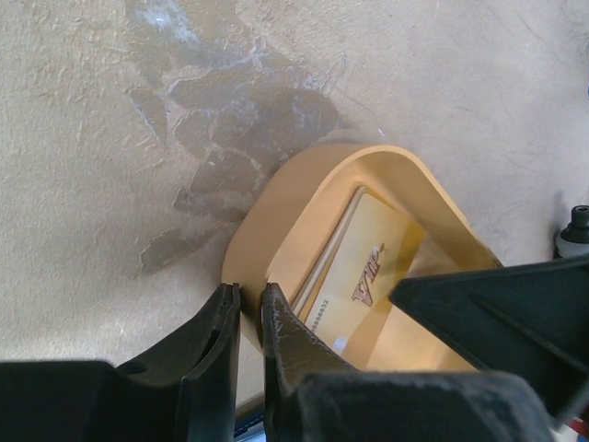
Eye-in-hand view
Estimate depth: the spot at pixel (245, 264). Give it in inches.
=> 5.9
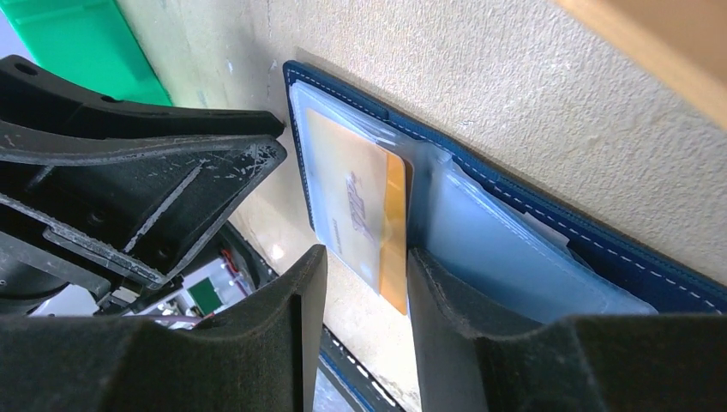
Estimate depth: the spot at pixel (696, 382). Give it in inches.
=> 1.2
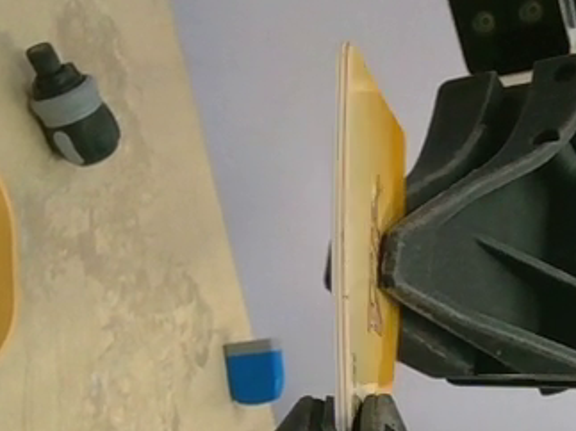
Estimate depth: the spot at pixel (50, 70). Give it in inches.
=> 17.4
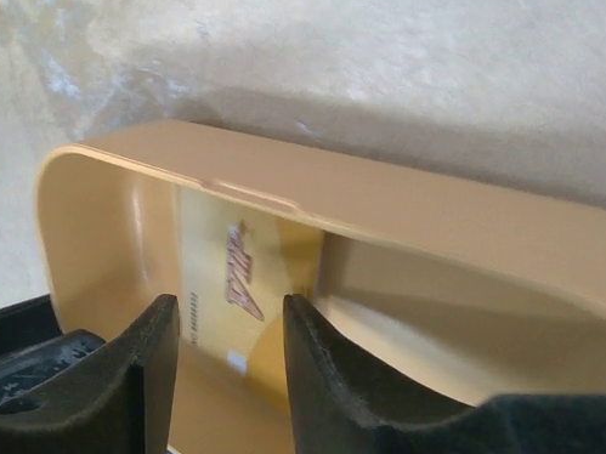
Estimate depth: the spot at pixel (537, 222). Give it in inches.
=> 4.0
